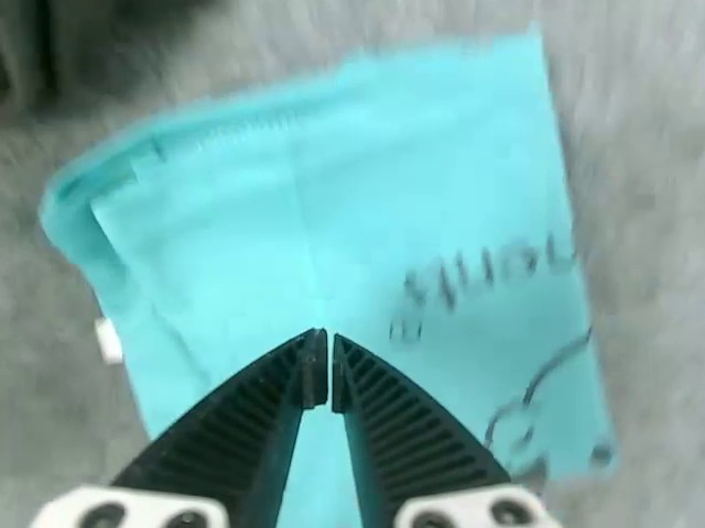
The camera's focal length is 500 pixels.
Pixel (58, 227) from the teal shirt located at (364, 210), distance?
103 millimeters
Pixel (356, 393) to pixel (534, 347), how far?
105 millimeters
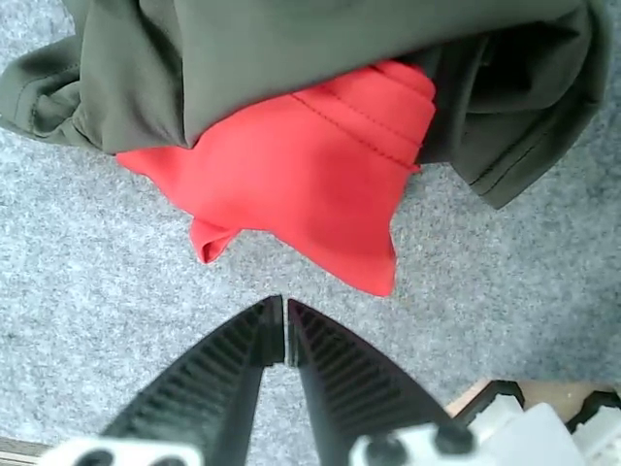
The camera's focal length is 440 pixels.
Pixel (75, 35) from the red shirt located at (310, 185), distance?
140 millimeters
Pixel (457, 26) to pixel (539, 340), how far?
177 millimeters
